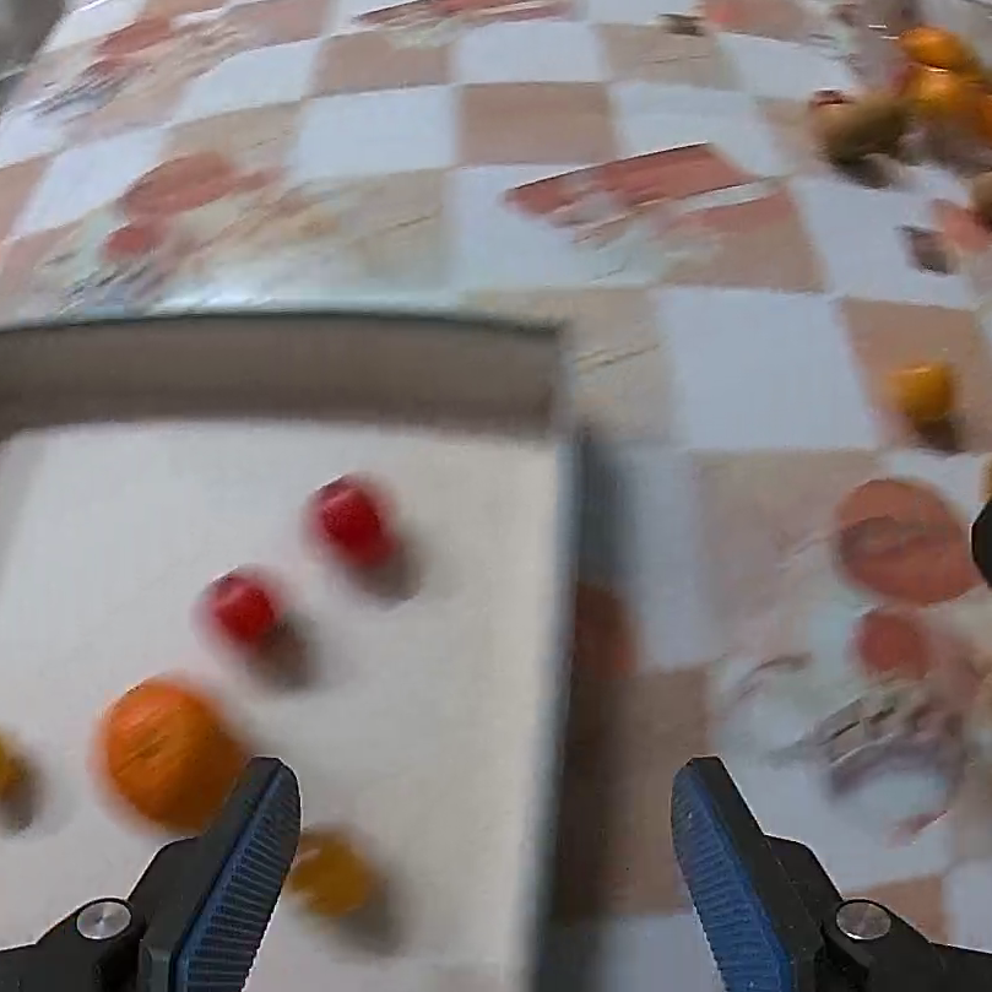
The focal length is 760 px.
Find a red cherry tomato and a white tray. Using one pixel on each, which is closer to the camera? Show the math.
Red cherry tomato: pixel (351, 520), depth: about 18.5 cm
White tray: pixel (79, 476), depth: about 21.5 cm
Comparison: 18.5 < 21.5
Answer: red cherry tomato
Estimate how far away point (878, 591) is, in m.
0.196
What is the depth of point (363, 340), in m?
0.200
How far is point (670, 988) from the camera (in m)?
0.163
